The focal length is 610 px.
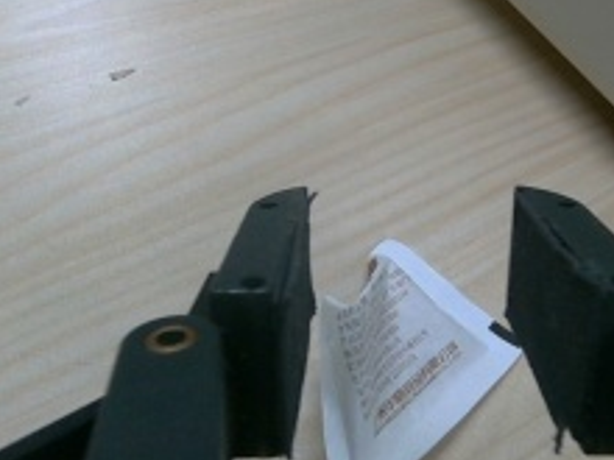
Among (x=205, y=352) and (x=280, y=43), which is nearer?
(x=205, y=352)

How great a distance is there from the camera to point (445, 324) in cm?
16.2

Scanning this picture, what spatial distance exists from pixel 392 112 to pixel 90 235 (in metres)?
0.106

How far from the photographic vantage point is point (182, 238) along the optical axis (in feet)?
0.592

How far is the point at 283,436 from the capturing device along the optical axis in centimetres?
8.0

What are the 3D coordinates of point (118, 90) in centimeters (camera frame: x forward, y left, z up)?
(21.1, 6.4, 4.8)

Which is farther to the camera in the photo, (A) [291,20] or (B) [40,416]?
(A) [291,20]

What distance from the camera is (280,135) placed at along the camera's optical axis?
203mm

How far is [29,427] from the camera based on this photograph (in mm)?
152

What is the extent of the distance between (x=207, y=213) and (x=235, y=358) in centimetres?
11.3

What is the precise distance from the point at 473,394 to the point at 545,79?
0.132 metres

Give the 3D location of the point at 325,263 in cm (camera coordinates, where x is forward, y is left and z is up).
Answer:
(17.7, -0.6, -1.0)

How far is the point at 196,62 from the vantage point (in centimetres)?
22.0

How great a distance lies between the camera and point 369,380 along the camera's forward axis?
0.139 m

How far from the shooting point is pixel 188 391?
0.209ft

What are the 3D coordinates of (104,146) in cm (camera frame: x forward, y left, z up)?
(19.7, 6.3, 2.7)

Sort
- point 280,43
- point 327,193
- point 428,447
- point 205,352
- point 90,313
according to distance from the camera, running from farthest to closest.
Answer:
1. point 280,43
2. point 327,193
3. point 90,313
4. point 428,447
5. point 205,352

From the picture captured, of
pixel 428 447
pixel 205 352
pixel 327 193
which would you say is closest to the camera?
pixel 205 352

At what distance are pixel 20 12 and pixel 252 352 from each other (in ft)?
0.678

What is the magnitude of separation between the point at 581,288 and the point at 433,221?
0.370ft

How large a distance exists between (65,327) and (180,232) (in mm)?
39

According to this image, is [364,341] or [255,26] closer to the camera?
[364,341]

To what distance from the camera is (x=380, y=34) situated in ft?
0.765
